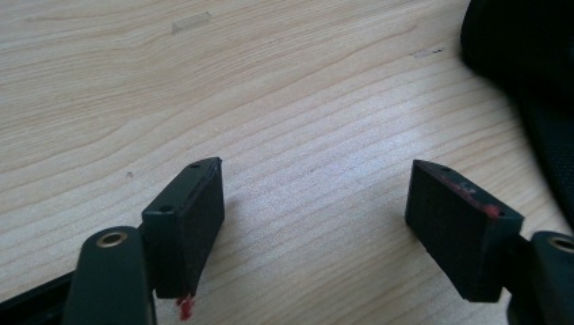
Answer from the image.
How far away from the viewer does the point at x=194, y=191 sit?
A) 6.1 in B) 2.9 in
B) 2.9 in
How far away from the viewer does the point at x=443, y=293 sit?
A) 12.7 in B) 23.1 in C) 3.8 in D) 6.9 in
C) 3.8 in
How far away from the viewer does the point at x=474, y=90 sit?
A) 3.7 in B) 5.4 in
B) 5.4 in
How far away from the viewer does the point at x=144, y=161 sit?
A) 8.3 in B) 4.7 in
B) 4.7 in
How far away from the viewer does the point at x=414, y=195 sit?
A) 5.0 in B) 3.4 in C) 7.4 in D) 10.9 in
B) 3.4 in
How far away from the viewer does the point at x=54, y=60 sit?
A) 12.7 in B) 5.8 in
B) 5.8 in
